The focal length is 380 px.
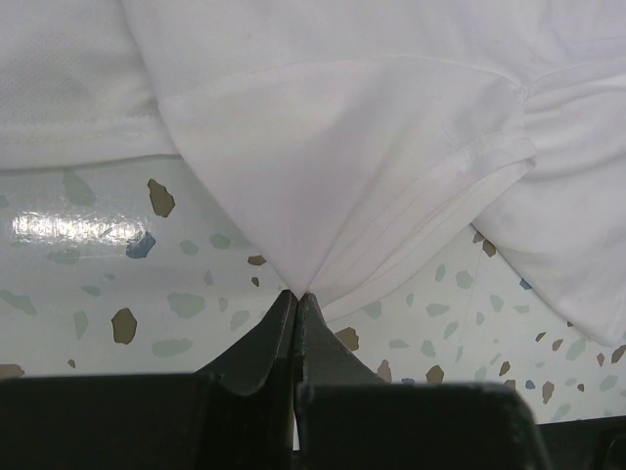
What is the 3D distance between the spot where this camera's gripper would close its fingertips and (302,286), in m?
0.02

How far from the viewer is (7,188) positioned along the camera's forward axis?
0.17 metres

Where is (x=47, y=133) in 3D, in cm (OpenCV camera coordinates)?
(-12.3, -4.7, 17.0)

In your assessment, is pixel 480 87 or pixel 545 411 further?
pixel 545 411

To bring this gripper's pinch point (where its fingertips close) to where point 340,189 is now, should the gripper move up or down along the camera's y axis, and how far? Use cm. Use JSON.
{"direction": "up", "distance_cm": 4.7}

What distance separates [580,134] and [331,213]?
0.620 feet

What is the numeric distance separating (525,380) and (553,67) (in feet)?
0.73

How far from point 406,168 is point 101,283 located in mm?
163

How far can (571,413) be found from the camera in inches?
12.50

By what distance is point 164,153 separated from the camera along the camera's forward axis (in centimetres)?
18.4

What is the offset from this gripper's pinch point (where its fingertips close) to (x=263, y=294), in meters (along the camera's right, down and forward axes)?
(-0.023, 0.007, 0.069)

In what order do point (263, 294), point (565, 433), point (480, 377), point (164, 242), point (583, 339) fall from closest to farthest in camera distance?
point (164, 242)
point (263, 294)
point (480, 377)
point (583, 339)
point (565, 433)

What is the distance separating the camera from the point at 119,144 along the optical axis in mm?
179

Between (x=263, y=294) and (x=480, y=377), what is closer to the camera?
(x=263, y=294)

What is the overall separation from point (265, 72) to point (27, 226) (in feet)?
0.43

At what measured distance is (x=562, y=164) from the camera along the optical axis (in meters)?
0.25

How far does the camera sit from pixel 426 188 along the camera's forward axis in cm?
18.3

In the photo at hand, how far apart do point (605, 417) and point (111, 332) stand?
1.312ft

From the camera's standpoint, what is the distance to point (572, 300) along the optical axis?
282 mm

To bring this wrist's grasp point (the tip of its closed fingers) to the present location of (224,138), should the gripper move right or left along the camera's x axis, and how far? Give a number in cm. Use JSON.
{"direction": "left", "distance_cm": 3.4}

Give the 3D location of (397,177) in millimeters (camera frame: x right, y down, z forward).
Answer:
(38, -29, 184)

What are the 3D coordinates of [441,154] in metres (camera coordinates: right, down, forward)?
(0.060, -0.041, 0.188)

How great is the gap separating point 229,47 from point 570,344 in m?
0.32

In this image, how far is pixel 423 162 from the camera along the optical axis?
18.6cm

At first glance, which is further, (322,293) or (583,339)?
(583,339)

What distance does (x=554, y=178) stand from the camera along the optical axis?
0.825 ft

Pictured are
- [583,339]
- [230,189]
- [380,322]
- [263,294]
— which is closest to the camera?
[230,189]
